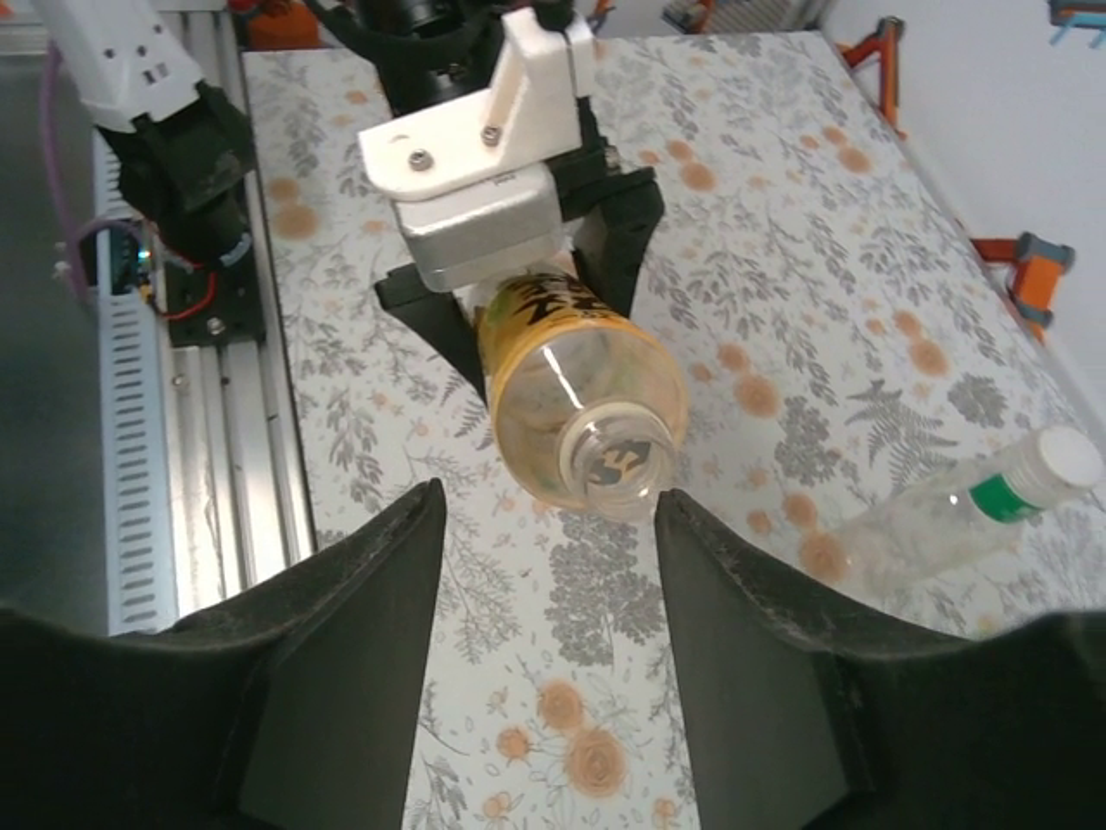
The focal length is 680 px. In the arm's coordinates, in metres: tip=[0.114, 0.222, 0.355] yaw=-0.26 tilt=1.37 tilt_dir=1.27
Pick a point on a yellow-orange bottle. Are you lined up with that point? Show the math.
Yellow-orange bottle: at (571, 372)
Spot straight below the gripper: (464, 685)
Error right in the image ≈ 0.011 m
Error up in the image ≈ 0.048 m
Image right, in the arm's axes = (cos(yaw), sin(yaw)) = (cos(-0.26), sin(-0.26)) = (0.966, -0.257)
Image up, in the arm's axes = (-sin(yaw), cos(yaw)) = (0.257, 0.966)
Move = error right × image right + error up × image up = 0.011 × (0.966, -0.257) + 0.048 × (0.257, 0.966) = (0.023, 0.044) m
New position = tip + move = (0.114, 0.222) + (0.023, 0.044) = (0.137, 0.266) m
Distance to move = √(0.023² + 0.044²) = 0.050 m
Lined up (within 0.02 m)? 0.050 ≥ 0.02, so no
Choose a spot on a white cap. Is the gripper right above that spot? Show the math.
White cap: at (1055, 459)
Spot straight below the gripper: (464, 685)
Error right in the image ≈ 0.302 m
Error up in the image ≈ 0.098 m
Image right, in the arm's axes = (cos(yaw), sin(yaw)) = (cos(-0.26), sin(-0.26)) = (0.966, -0.257)
Image up, in the arm's axes = (-sin(yaw), cos(yaw)) = (0.257, 0.966)
Move = error right × image right + error up × image up = 0.302 × (0.966, -0.257) + 0.098 × (0.257, 0.966) = (0.317, 0.017) m
New position = tip + move = (0.114, 0.222) + (0.317, 0.017) = (0.431, 0.239) m
Distance to move = √(0.317² + 0.017²) = 0.317 m
Lined up (within 0.02 m)? 0.317 ≥ 0.02, so no
